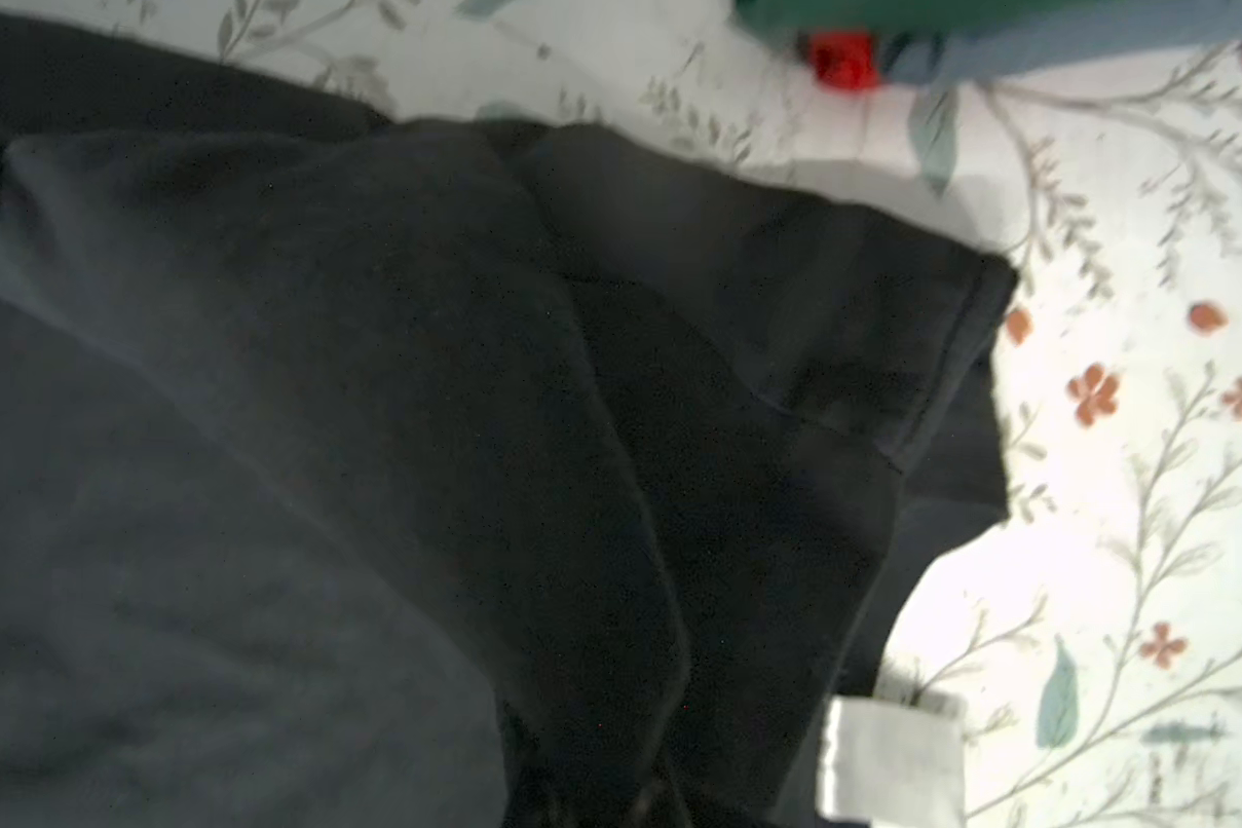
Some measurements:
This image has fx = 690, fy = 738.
Does the right half of the photo contain less or more of the white tag at (892, 750) than the left half? Answer in JSON.
=> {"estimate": "more"}
With pixel x increasing to the right, is the image centre's x minus the white tag at (892, 750)'s x-coordinate negative or positive? Answer in JSON.
=> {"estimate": "negative"}
